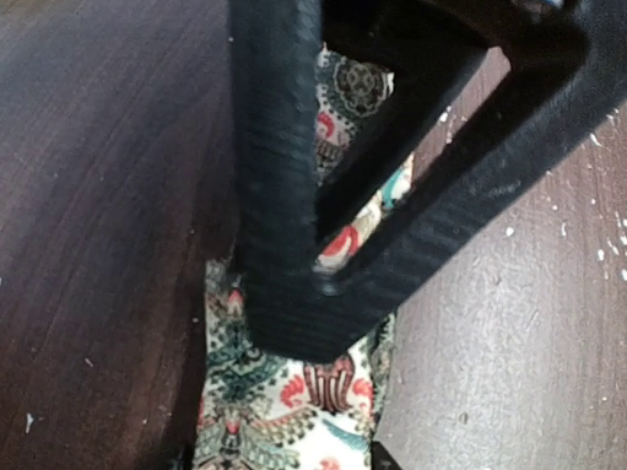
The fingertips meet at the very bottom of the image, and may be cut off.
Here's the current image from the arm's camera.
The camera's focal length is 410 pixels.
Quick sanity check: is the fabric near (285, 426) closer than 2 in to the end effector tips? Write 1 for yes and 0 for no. 1
